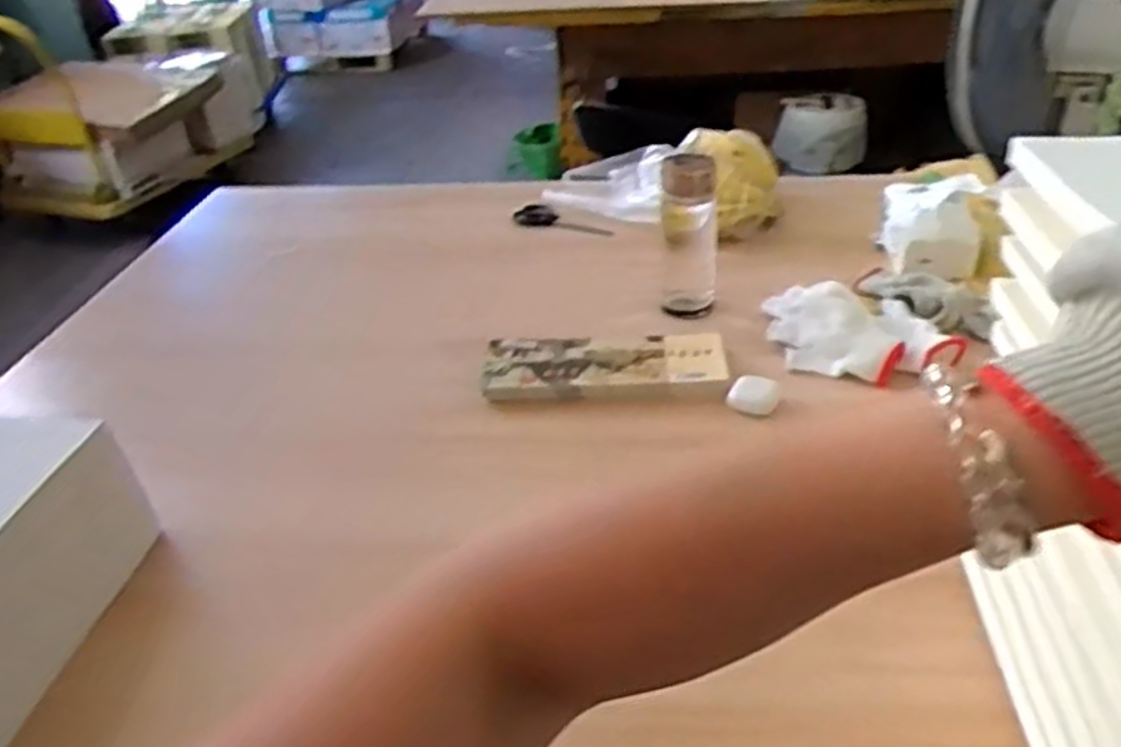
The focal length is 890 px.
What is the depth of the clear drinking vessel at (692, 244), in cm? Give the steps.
Edges: (689, 151), (689, 317)
True span ≈ 19.6 cm
Apparent span = 317 - 151 = 166 px
Distance from the camera = focal length · true span / apparent span = 890 · 19.6 / 166 = 105.1 cm
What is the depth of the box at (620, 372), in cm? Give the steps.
Edges: (481, 375), (729, 367)
True span ≈ 27.3 cm
Apparent span = √((729 - 481)² + (375 - 367)²) = 248 px
Distance from the camera = focal length · true span / apparent span = 890 · 27.3 / 248 = 98.0 cm
